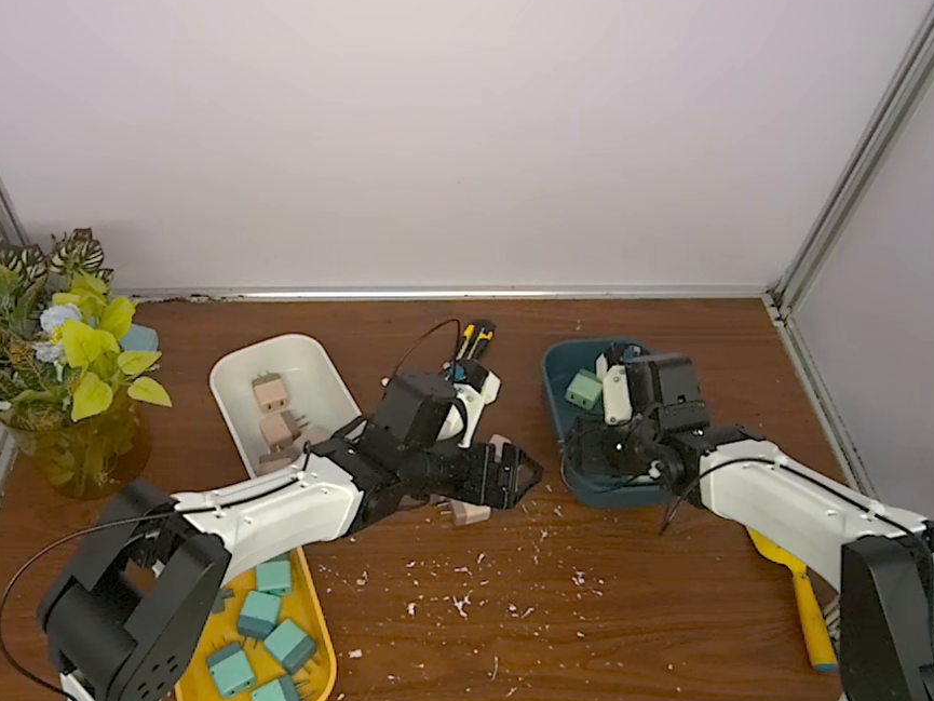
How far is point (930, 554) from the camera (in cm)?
50.7
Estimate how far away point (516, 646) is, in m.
0.882
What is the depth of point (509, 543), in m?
0.960
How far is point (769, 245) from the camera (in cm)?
116.8
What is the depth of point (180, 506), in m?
0.539
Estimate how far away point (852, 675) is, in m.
0.501
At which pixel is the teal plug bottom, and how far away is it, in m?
(290, 646), 0.856 m
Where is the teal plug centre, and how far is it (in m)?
(259, 612), 0.887 m
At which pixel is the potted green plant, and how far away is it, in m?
(42, 341), 0.848 m
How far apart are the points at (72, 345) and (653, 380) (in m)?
0.593
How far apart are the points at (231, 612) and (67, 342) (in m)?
0.355
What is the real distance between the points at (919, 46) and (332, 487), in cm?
87.8
